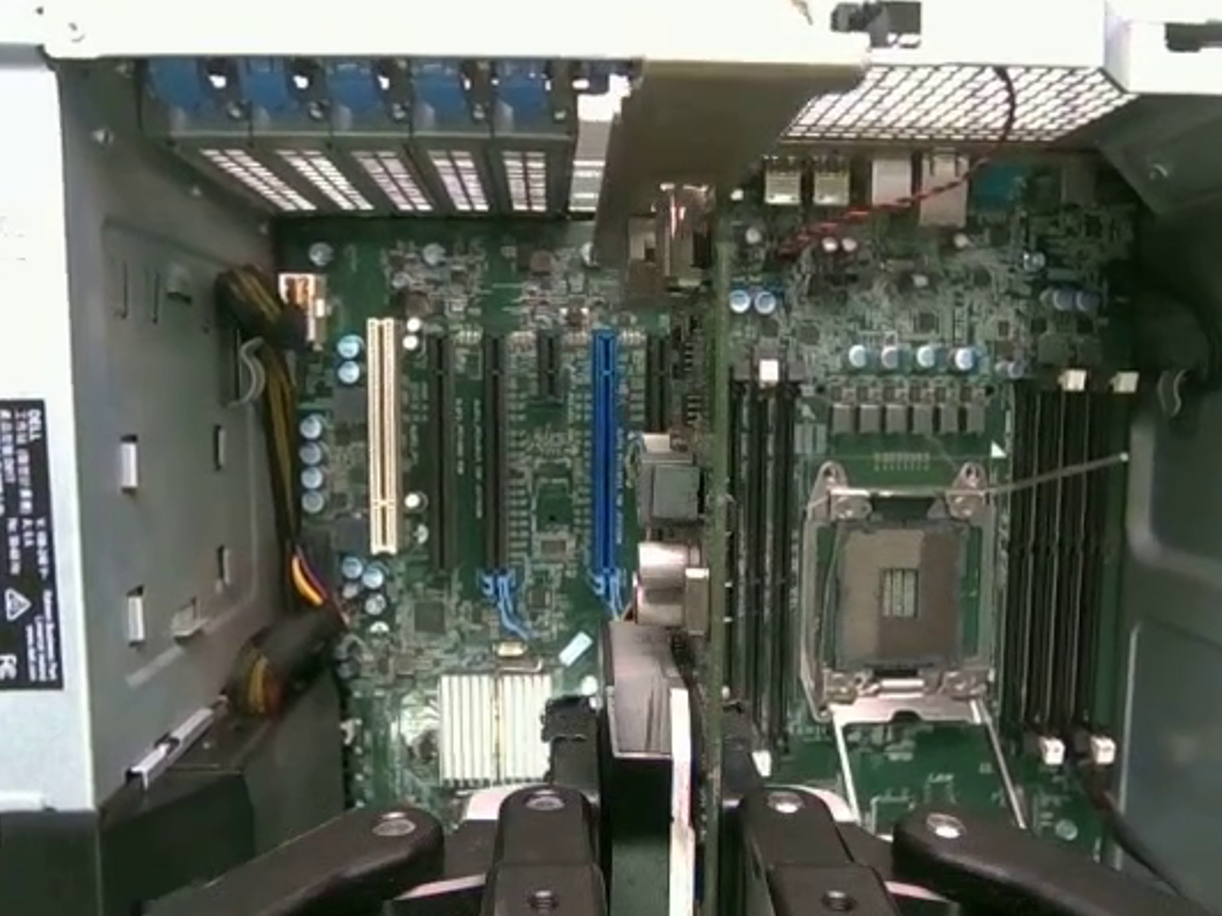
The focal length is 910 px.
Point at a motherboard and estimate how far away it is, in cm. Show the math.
Location: (491, 390)
Edge pixels: (299, 463), (1113, 504)
Size in pixels = √((1113 − 299)² + (504 − 463)²) = 815 px
Physical size ≈ 31.2 cm
Depth = focal length × physical size ÷ size in pixels = 910 × 31.2 ÷ 815 = 34.8 cm
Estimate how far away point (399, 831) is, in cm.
10.0
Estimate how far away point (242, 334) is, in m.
0.295
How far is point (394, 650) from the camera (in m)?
0.346
